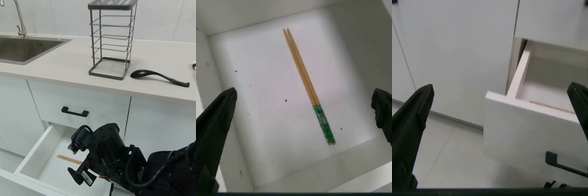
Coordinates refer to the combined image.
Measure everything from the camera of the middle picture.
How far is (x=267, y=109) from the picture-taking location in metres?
0.32

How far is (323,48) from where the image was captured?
0.36 metres

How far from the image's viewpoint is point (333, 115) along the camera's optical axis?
1.081ft

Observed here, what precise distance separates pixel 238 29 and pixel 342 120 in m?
0.27

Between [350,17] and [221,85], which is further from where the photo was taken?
[350,17]

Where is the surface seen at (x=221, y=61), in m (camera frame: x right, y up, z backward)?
(-0.136, 0.069, -0.328)

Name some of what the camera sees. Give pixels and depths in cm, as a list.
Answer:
- chopsticks (309, 86): 33.7 cm

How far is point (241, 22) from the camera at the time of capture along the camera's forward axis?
329mm

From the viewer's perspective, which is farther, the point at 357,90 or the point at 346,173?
the point at 357,90

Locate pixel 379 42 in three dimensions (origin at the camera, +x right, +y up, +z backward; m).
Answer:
(0.182, 0.119, -0.375)

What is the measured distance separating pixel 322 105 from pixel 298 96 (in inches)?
1.85

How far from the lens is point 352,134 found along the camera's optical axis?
1.062ft

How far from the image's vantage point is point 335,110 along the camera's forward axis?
0.33 m

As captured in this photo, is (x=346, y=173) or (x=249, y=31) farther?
(x=249, y=31)

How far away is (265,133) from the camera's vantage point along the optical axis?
310 mm

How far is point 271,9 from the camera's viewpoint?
321mm

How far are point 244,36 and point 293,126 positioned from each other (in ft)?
0.66

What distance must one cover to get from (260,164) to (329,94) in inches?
6.96
